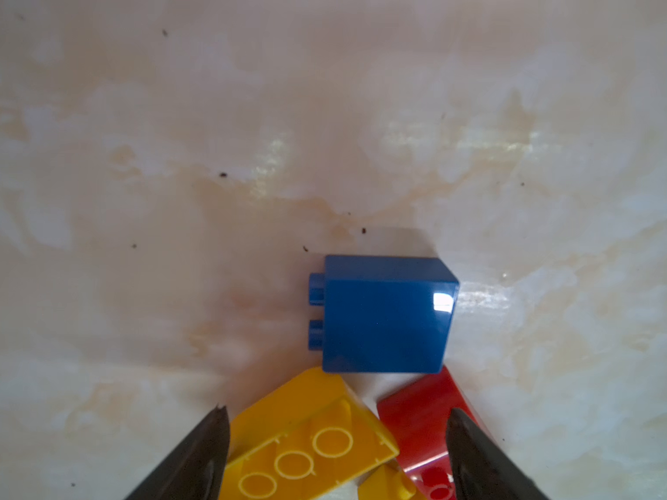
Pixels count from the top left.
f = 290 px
sideways offset of the yellow lego brick located at x=309, y=439 from fingertips:
Left: 0.8 centimeters.
lateral and vertical fingertip move to the small glossy blue plastic brick located at x=388, y=300:
Right: 1.5 centimeters / up: 3.9 centimeters.
gripper advance needed to reach the small glossy blue plastic brick located at x=388, y=300:
0.8 centimeters.
distance from camera to the yellow lego brick located at x=309, y=439:
9.6 centimeters.
